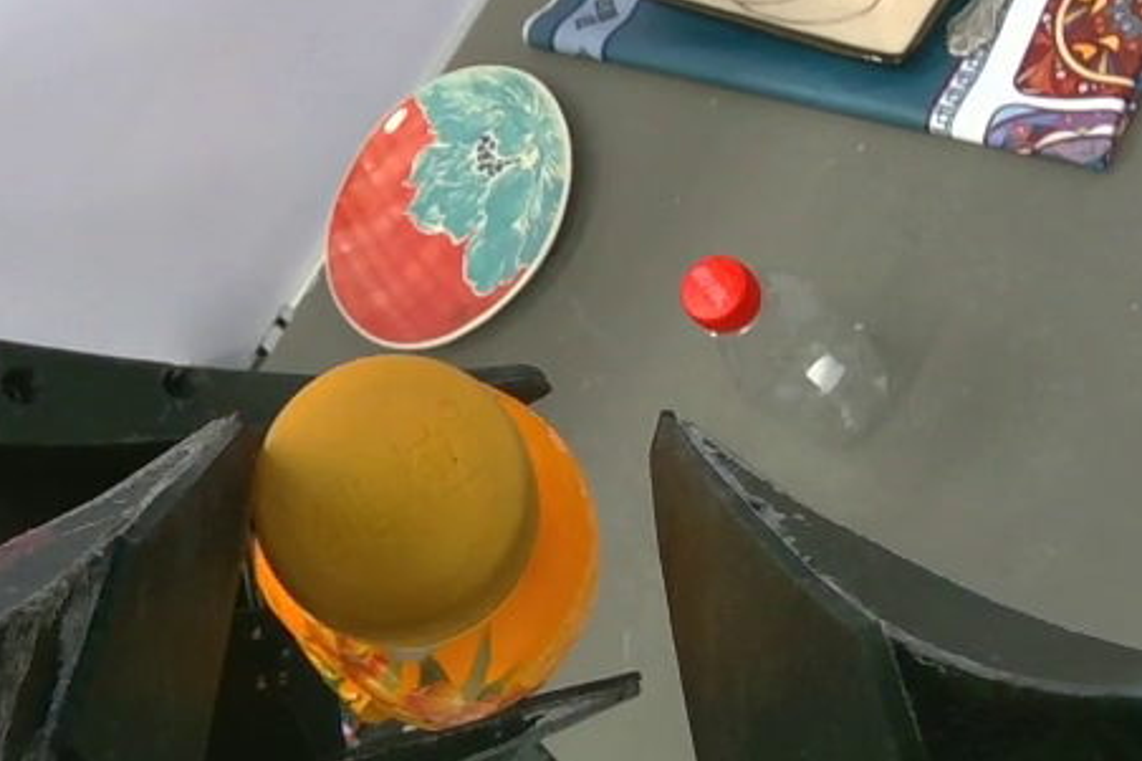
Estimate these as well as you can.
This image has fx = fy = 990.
If the cap located at (721, 294) is ranked as more distant from the camera than the orange bottle located at (423, 511), is that ranking correct or wrong?
correct
Suppose the picture is mirrored top-to-bottom. Is the cap located at (721, 294) then to the left or right of the orange bottle located at (423, 511)?
right
Moving straight from the camera at a steady speed, which of the cap located at (721, 294) or the orange bottle located at (423, 511) would be reached later?
the cap
If a laser pointer's dot moved from the orange bottle located at (423, 511) to the cap located at (721, 294) on a screen displaying this picture, would it travel left or right?
right
